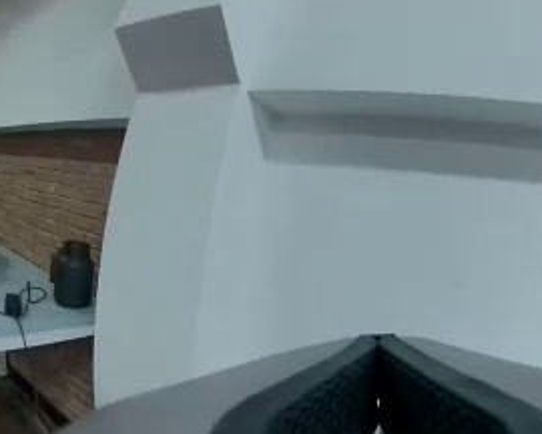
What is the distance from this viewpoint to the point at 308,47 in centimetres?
73.4

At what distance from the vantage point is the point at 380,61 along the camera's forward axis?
641 mm

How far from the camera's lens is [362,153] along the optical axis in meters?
0.80

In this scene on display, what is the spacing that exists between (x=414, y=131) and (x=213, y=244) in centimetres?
60.3

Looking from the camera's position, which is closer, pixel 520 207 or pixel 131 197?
pixel 520 207

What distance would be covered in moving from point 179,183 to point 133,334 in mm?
436

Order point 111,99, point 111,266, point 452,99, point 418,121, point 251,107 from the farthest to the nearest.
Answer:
point 111,99, point 111,266, point 251,107, point 418,121, point 452,99

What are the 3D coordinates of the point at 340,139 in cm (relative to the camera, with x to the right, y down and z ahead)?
(19.0, -22.1, 82.9)

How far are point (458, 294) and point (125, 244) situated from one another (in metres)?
0.92

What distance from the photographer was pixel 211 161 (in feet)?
2.57

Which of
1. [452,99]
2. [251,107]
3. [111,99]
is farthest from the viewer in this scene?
[111,99]

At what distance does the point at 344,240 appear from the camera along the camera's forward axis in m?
0.80

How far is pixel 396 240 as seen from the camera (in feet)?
2.41

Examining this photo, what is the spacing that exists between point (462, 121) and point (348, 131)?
326 mm

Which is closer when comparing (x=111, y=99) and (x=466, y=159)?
(x=466, y=159)

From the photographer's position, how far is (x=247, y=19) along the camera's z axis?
74.1cm

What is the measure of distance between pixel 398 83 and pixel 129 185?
79.9cm

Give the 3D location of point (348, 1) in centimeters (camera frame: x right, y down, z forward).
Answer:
(17.7, -59.9, 70.1)

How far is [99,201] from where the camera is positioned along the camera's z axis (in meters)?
1.30

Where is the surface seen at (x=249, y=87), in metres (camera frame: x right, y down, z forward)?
(-0.069, -0.344, 0.795)

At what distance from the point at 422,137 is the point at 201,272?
2.185 ft

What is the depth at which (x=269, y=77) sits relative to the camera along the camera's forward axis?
771 millimetres

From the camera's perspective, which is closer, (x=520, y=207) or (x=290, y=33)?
(x=520, y=207)
